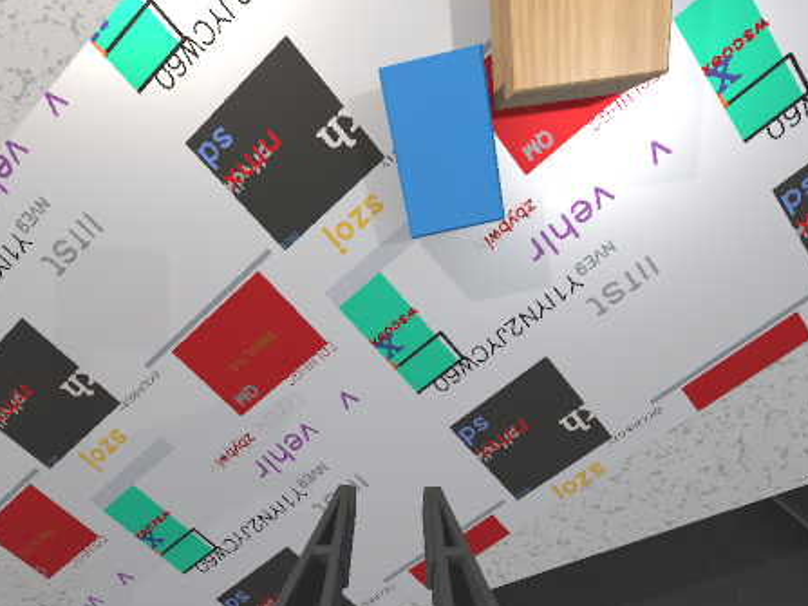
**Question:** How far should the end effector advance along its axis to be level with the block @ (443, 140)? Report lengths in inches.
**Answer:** 4.1 inches

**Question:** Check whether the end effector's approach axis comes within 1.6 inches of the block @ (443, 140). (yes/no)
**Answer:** No

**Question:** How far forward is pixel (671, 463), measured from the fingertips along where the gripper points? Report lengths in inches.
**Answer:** 4.5 inches

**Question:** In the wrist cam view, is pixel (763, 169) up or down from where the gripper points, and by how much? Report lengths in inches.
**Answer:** 2.5 inches up

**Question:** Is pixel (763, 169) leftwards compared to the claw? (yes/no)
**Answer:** No

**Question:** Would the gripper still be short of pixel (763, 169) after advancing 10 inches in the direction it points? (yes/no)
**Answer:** No

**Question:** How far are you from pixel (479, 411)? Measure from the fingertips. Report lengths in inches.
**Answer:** 5.5 inches

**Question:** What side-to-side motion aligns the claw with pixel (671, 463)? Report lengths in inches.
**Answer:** 6.2 inches to the right

